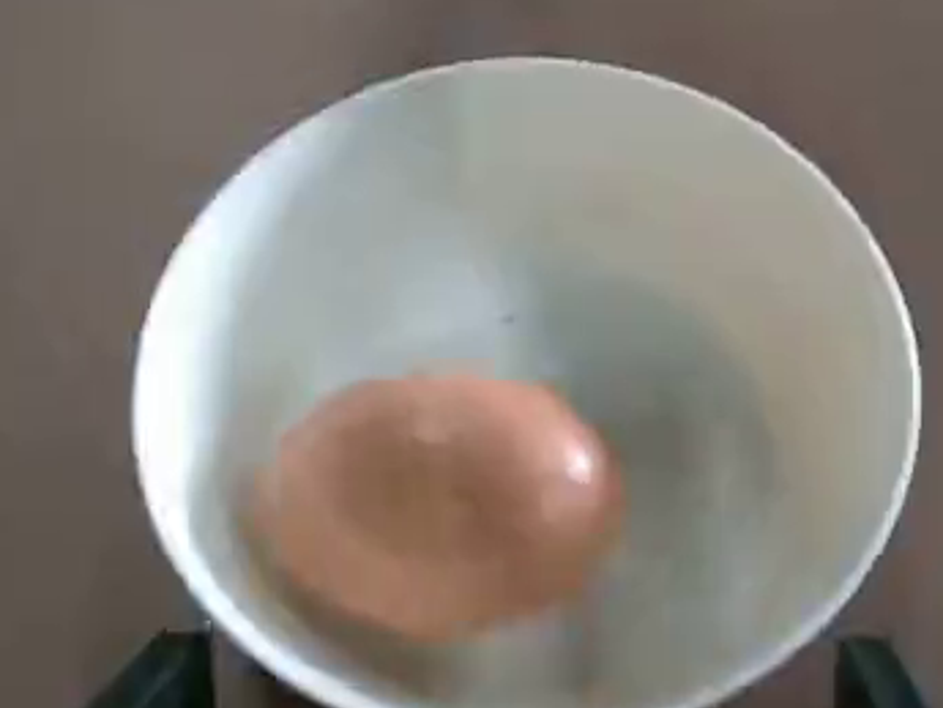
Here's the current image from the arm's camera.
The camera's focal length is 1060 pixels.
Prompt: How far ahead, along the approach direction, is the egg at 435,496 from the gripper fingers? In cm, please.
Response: 1.0

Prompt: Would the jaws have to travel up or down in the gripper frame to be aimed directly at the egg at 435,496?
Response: up

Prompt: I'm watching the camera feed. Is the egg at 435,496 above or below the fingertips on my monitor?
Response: above

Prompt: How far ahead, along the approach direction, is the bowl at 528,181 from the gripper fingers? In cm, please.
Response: 4.0

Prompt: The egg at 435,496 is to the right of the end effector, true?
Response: no

